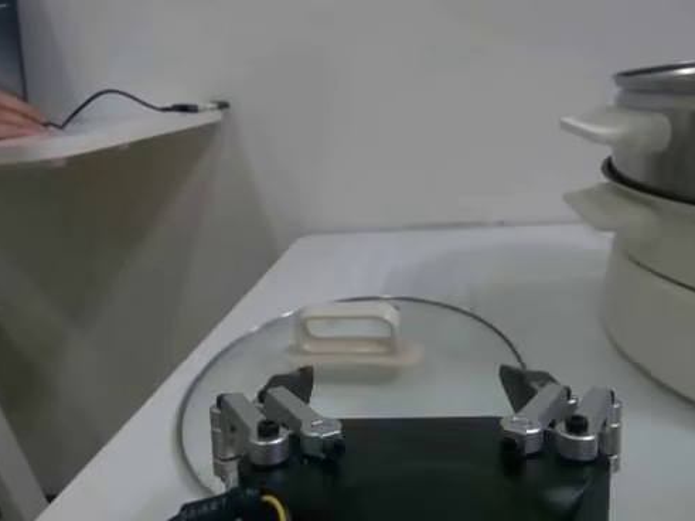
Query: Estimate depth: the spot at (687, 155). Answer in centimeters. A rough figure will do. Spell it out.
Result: Twenty-six centimetres
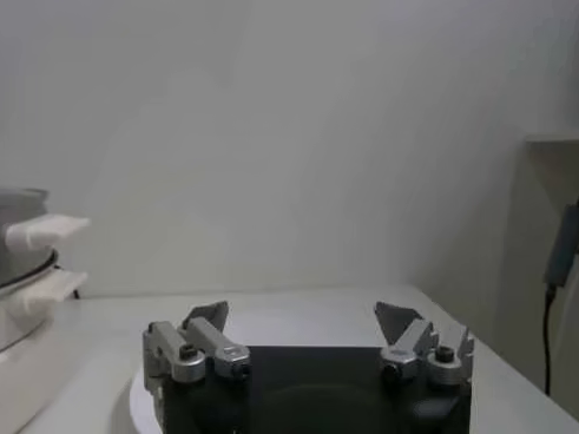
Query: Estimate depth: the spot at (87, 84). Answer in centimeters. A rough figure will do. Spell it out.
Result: Sixty-five centimetres
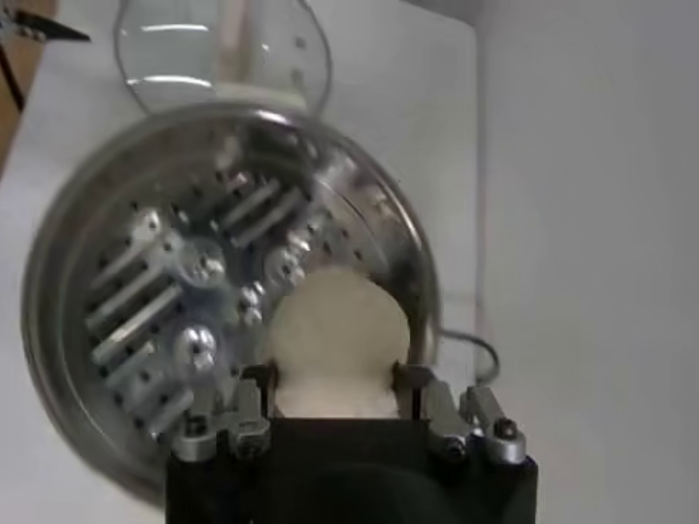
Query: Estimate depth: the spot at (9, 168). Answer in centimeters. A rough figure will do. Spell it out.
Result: Forty-nine centimetres
